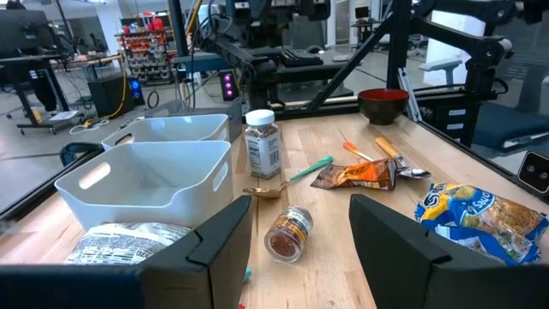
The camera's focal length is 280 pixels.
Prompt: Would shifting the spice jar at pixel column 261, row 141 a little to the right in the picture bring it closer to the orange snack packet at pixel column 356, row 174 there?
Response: yes

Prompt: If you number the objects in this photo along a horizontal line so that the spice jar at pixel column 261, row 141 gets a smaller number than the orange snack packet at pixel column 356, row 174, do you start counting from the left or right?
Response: left

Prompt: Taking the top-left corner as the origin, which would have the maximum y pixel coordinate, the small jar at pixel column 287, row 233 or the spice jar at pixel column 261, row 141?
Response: the small jar

